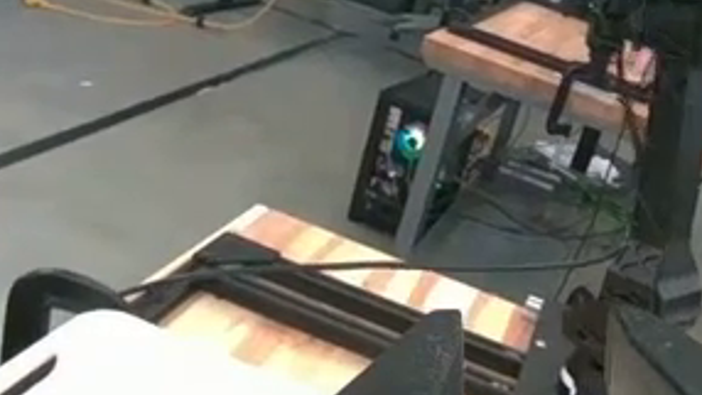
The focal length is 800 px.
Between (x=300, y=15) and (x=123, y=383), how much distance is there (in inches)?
184.37

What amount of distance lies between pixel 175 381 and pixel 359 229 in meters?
2.209

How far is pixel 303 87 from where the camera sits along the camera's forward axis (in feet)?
12.887

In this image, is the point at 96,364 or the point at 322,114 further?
the point at 322,114

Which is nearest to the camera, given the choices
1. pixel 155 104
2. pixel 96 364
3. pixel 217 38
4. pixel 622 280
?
pixel 96 364

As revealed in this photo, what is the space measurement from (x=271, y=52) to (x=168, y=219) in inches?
74.78

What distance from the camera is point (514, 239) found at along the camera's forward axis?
9.040 ft

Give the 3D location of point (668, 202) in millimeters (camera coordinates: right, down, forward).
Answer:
(245, 4, 585)

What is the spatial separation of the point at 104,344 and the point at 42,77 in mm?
3039

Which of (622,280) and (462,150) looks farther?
(462,150)

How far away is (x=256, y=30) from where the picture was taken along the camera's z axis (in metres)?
4.570

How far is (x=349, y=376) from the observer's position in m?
0.680

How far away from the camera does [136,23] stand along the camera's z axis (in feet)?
13.842

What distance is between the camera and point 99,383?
53.1cm

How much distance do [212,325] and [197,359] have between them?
0.164 metres

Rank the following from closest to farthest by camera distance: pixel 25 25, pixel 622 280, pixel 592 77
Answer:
1. pixel 622 280
2. pixel 592 77
3. pixel 25 25

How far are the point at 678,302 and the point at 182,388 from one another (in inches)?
14.54

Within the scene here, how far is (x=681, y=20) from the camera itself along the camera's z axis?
21.72 inches

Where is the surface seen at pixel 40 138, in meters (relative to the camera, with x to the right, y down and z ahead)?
(-1.033, -0.198, 2.875)

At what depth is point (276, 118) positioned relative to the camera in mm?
3496

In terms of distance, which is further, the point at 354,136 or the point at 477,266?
the point at 354,136

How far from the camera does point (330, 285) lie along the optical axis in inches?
30.40

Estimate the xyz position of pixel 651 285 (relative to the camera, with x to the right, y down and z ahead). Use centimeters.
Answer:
(23.1, 6.8, 58.5)
